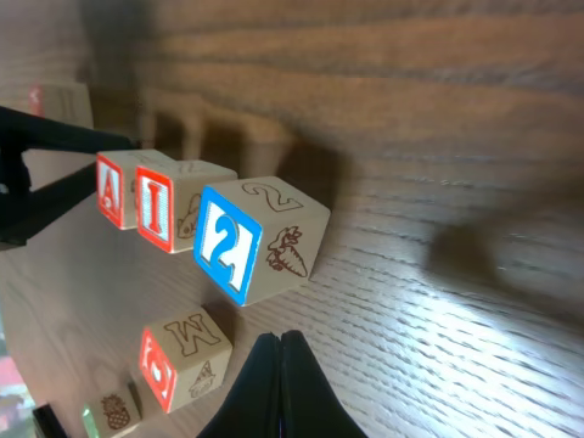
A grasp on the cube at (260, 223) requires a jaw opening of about 0.040 metres.
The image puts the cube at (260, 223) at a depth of 0.109 metres.
